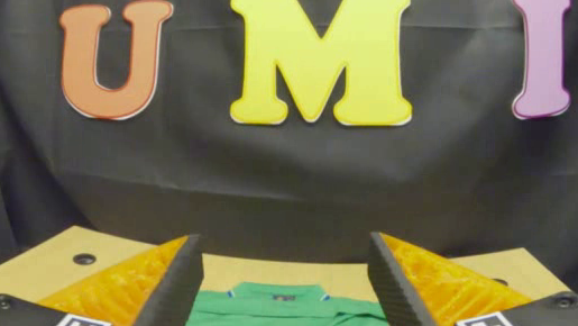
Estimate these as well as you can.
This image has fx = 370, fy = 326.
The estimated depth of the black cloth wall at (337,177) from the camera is 700 mm.
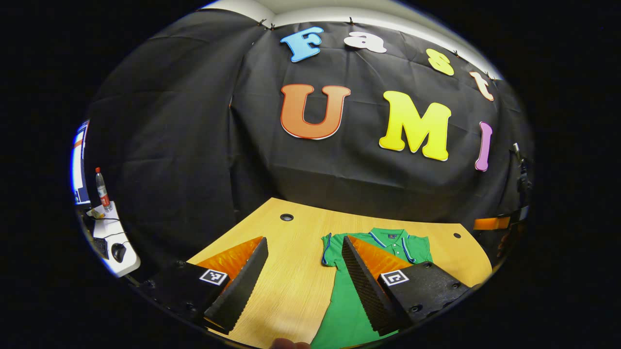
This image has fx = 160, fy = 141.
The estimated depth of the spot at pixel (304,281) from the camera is 285 mm.
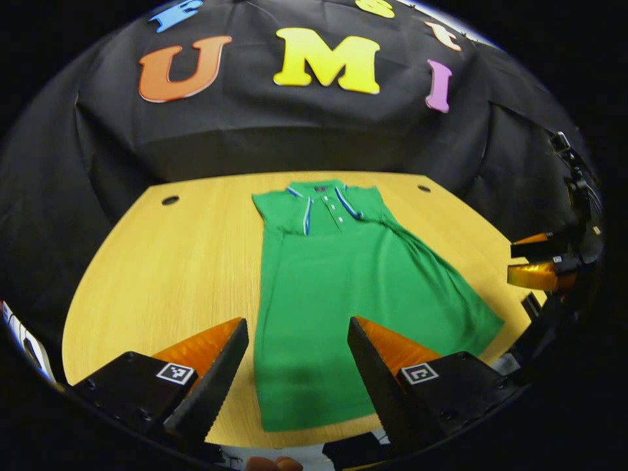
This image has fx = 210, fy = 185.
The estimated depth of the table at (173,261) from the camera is 294 mm.
